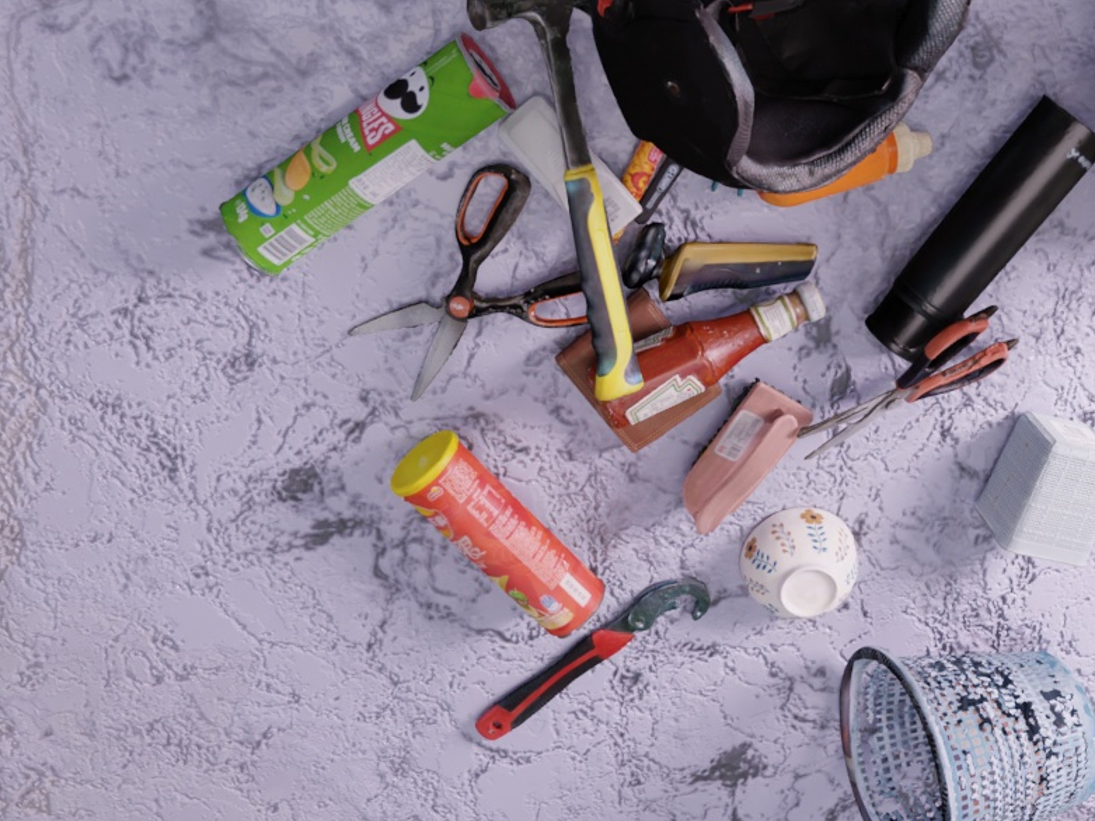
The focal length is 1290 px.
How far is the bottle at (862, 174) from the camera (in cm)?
104.4
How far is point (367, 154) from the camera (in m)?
0.952
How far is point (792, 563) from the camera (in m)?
1.183
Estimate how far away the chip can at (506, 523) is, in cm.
114.9
